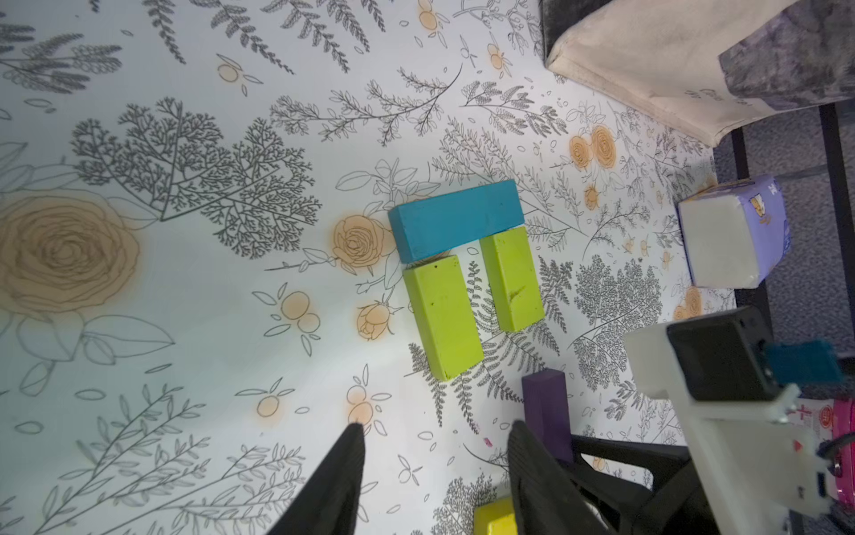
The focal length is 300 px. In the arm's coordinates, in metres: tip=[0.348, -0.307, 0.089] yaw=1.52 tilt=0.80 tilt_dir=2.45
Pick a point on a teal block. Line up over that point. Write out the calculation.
Teal block: at (455, 220)
Going straight down, the gripper lands at: (361, 389)
Gap right in the picture ≈ 0.048 m
Gap up in the picture ≈ 0.087 m
Picture right, in the arm's axes = (cos(yaw), sin(yaw)) = (cos(1.52), sin(1.52)) = (0.051, 0.999)
Picture up, in the arm's axes = (-sin(yaw), cos(yaw)) = (-0.999, 0.051)
Move = gap right * picture right + gap up * picture up = 0.048 * (0.051, 0.999) + 0.087 * (-0.999, 0.051) = (-0.084, 0.052) m
Target = tip + move = (0.348, -0.307) + (-0.084, 0.052) = (0.264, -0.255) m
Length of the move = sqrt((-0.084)^2 + 0.052^2) = 0.099 m
Lined up before the move (within 0.02 m)? 0.099 >= 0.02, so no
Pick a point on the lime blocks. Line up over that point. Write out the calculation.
Lime blocks: at (441, 314)
Going straight down, the gripper lands at: (361, 389)
Gap right in the picture ≈ 0.038 m
Gap up in the picture ≈ 0.036 m
Picture right, in the arm's axes = (cos(yaw), sin(yaw)) = (cos(1.52), sin(1.52)) = (0.051, 0.999)
Picture up, in the arm's axes = (-sin(yaw), cos(yaw)) = (-0.999, 0.051)
Move = gap right * picture right + gap up * picture up = 0.038 * (0.051, 0.999) + 0.036 * (-0.999, 0.051) = (-0.034, 0.040) m
Target = tip + move = (0.348, -0.307) + (-0.034, 0.040) = (0.314, -0.267) m
Length of the move = sqrt((-0.034)^2 + 0.040^2) = 0.052 m
Lined up before the move (within 0.02 m)? 0.052 >= 0.02, so no
